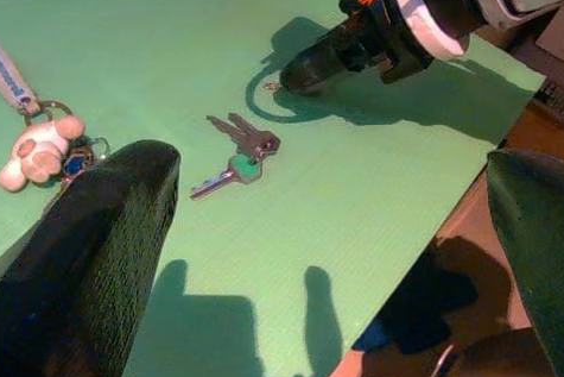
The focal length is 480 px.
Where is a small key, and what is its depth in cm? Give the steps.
Pixel: (255, 143)
Opposite edges: (208, 117), (274, 152)
Size in the image = sqrt((274 - 208)^2 + (152 - 117)^2) = 75 px
Actual size: about 5.3 cm
Distance from the camera = focal length * actual size / size in the image = 480 * 5.3 / 75 = 33.9 cm
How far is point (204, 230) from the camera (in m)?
0.29
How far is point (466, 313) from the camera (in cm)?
84.3
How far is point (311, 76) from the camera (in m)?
0.33
